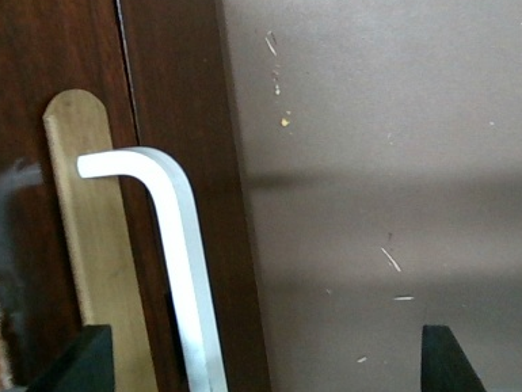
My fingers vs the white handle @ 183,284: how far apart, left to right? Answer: Left: 2.6 centimeters.
